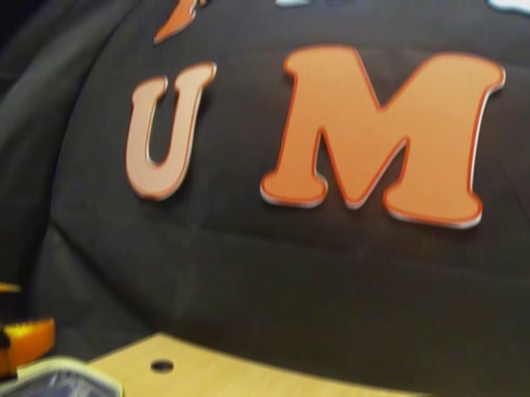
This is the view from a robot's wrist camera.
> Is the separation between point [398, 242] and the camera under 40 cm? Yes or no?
no
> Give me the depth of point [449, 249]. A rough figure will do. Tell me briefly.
Depth: 45 cm.
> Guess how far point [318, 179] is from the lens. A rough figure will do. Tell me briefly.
About 55 cm.
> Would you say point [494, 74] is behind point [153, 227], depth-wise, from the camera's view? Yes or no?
no
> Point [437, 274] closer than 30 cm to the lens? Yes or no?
no
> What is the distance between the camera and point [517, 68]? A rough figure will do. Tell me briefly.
I'd estimate 41 cm.
